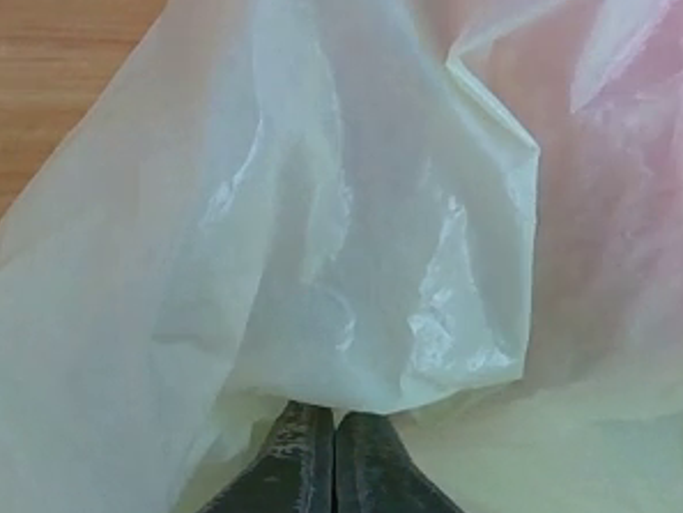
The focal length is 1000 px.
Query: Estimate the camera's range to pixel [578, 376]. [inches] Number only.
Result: 6.7
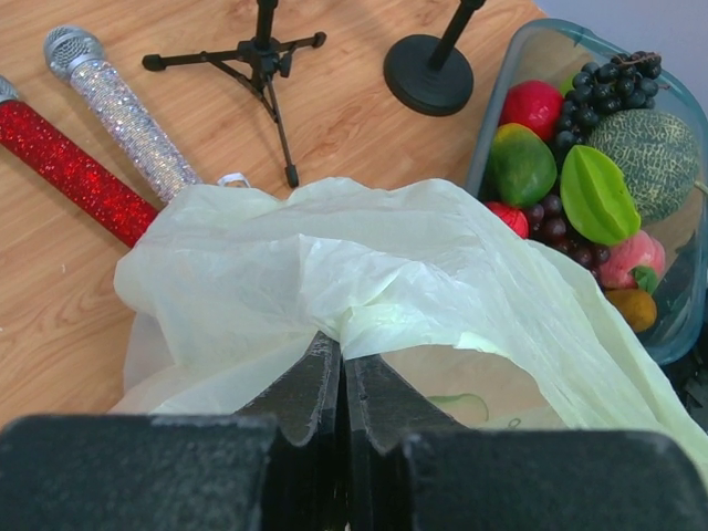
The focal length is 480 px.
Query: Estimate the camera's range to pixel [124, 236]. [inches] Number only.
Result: 15.2
